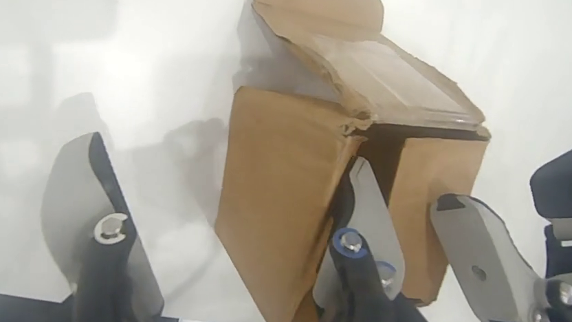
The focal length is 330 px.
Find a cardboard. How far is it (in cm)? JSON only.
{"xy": [398, 113], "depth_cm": 10.5}
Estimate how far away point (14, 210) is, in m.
0.146
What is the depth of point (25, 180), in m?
0.144
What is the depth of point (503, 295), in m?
0.110
